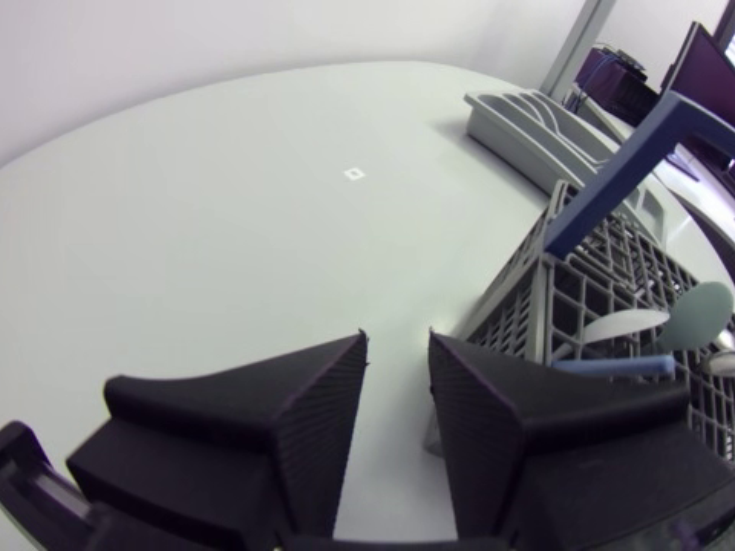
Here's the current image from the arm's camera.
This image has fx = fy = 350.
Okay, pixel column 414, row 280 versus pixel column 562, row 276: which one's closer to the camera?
Pixel column 562, row 276
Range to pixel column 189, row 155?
29.6 centimetres
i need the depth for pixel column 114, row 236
22.3 centimetres
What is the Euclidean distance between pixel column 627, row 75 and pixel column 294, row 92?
123.6 centimetres
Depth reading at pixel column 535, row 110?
47.4 centimetres
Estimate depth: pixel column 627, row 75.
85.1 centimetres
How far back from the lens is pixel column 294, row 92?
41.4 centimetres
